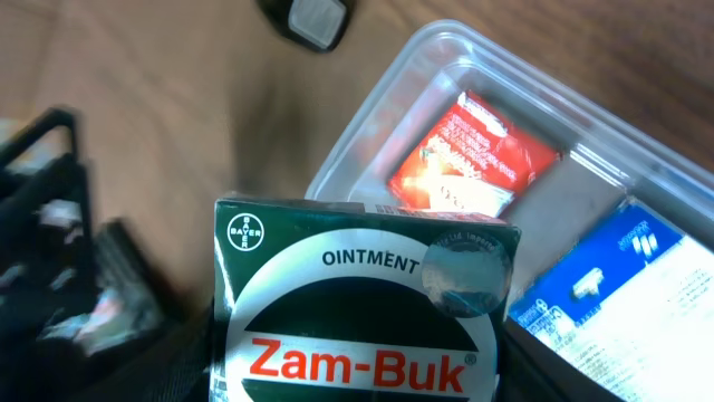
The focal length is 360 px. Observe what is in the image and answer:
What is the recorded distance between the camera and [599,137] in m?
0.222

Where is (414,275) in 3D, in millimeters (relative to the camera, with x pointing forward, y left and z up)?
(73, -12, -15)

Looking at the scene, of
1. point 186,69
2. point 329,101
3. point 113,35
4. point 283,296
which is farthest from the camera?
point 113,35

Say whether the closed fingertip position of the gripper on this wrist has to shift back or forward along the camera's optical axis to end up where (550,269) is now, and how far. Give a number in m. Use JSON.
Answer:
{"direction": "forward", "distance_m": 0.116}

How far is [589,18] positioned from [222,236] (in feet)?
0.855

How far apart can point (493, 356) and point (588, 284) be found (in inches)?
6.39

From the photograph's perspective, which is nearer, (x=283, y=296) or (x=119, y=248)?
(x=283, y=296)

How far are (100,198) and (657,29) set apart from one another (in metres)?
0.649

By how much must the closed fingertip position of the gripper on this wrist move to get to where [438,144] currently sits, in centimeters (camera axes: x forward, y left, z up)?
(14.1, -5.6, 7.0)

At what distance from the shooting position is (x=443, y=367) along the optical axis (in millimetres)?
74

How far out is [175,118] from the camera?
439 mm

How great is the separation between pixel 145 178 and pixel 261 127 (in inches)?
8.38

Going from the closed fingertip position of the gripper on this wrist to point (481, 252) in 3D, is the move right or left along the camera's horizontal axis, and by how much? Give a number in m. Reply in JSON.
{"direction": "right", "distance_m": 0.026}

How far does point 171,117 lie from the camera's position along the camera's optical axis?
0.443 meters

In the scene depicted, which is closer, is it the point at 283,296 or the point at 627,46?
the point at 283,296

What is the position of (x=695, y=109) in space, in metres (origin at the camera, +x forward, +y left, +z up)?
(0.200, -0.190, 0.050)

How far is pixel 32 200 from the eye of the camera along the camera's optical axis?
0.588ft

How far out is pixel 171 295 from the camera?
17.45 inches

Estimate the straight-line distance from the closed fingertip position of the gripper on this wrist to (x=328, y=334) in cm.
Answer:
2.4

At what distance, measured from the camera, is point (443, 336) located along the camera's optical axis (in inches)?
2.88

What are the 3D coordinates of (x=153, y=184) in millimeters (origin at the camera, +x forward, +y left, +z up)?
(463, 258, 19)

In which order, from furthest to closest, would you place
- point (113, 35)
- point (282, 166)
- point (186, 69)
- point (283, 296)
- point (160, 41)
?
point (113, 35) → point (160, 41) → point (186, 69) → point (282, 166) → point (283, 296)

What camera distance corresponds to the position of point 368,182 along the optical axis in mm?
243

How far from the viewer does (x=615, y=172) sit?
21.8cm

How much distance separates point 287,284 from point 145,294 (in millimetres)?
456

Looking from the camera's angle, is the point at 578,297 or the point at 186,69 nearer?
the point at 578,297

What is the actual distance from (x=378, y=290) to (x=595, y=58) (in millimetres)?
234
